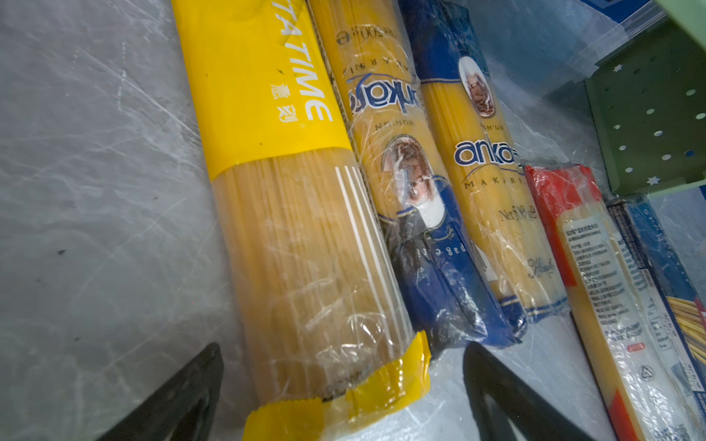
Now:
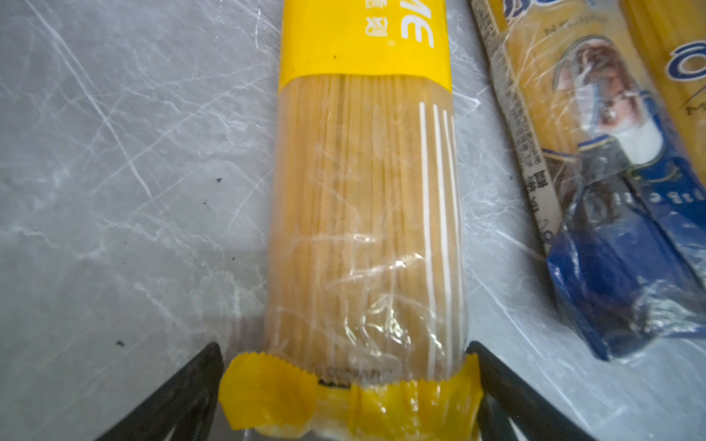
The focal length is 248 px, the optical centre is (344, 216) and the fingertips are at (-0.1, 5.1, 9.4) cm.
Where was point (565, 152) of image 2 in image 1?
[390, 217]
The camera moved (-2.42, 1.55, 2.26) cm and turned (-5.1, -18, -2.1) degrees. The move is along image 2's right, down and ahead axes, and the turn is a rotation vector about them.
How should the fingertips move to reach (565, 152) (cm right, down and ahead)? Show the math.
In image 1: (390, 217)
Lens distortion: small
Without the rotation = (390, 217) rotated by (5.1, 18, 2.1) degrees = (479, 197)
Parallax in x = 479 − 565 = -86 px
Pixels from centre = 479 − 344 = 135 px
Depth = (focal length × move right − pixels from centre × move ahead) ÷ parallax = (248 × (-2.42) − 135 × 2.26) ÷ (-86) = (-600.16 − 305.1) ÷ (-86) = -905.26 ÷ (-86) = 10.5 cm
Right of the camera ≈ 9.4 cm
Down from the camera ≈ -2.5 cm
Offset = (right, down, depth) − fingertips = (9.4, -2.5, 10.5) − (-0.1, 5.1, 9.4) = (9.5, -7.6, 1.1) cm
Between the fingers? no
